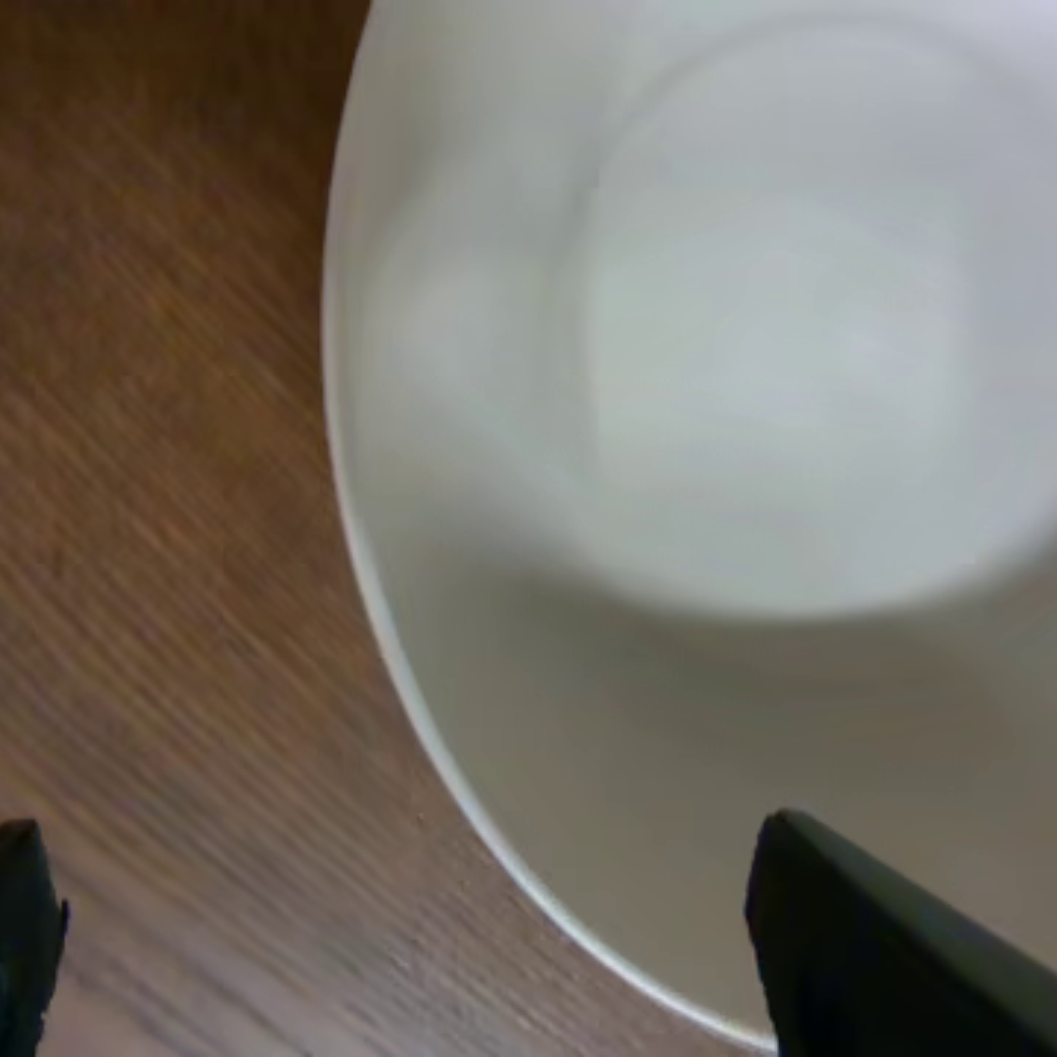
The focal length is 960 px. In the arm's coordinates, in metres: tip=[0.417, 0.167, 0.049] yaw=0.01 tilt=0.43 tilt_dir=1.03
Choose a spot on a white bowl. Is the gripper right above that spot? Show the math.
White bowl: pixel (838, 377)
Going straight down, the gripper lands at: (319, 703)
Error right in the picture: about 0.095 m
Error up in the picture: about 0.055 m
Picture right, in the arm's axes = (cos(yaw), sin(yaw)) = (cos(0.01), sin(0.01)) = (1.000, 0.010)
Picture up, in the arm's axes = (-sin(yaw), cos(yaw)) = (-0.010, 1.000)
Move = error right * picture right + error up * picture up = 0.095 * (1.000, 0.010) + 0.055 * (-0.010, 1.000) = (0.094, 0.056) m
Goal = tip + move = (0.417, 0.167) + (0.094, 0.056) = (0.511, 0.223) m
Distance to move = sqrt(0.094^2 + 0.056^2) = 0.109 m
Lined up (within 0.02 m)? 0.109 >= 0.02, so no
